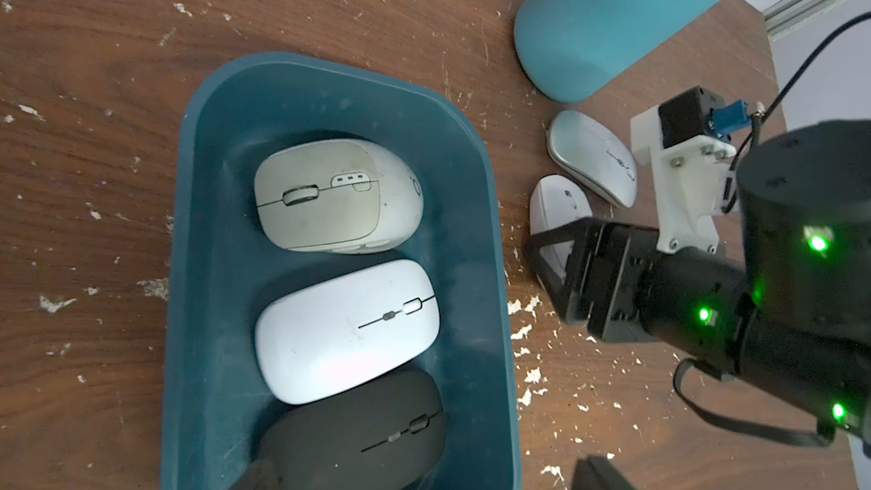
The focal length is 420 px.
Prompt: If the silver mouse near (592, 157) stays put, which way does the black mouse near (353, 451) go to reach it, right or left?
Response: right

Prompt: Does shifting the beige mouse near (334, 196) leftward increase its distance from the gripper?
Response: yes

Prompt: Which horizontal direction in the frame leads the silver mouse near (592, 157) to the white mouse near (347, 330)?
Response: left

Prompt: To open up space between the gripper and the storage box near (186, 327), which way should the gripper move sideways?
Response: right

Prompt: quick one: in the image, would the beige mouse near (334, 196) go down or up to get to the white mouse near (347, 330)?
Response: down

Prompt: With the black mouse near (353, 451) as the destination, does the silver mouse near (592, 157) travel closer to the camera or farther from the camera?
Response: closer

